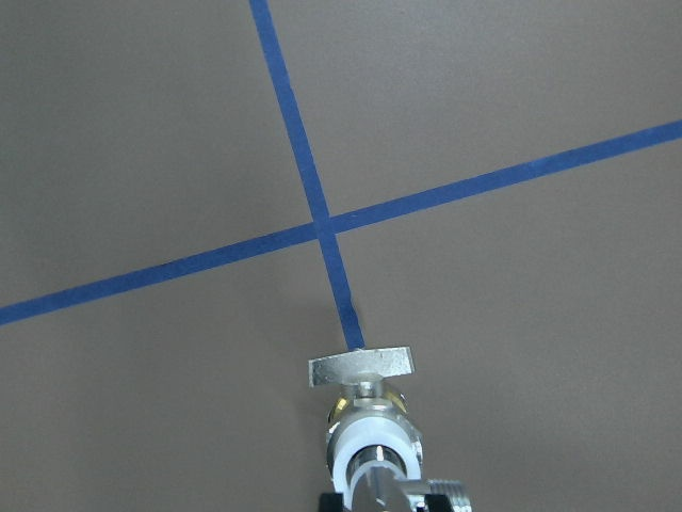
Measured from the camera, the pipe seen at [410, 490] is 15 centimeters away.
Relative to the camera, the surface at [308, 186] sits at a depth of 28 centimeters.
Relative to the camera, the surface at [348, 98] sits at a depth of 28 centimeters.
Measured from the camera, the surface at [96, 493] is 28 centimeters away.
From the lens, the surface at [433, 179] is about 28 centimeters away.
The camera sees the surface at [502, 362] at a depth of 28 centimeters.
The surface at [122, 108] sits 29 centimeters from the camera.
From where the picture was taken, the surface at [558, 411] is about 28 centimeters away.
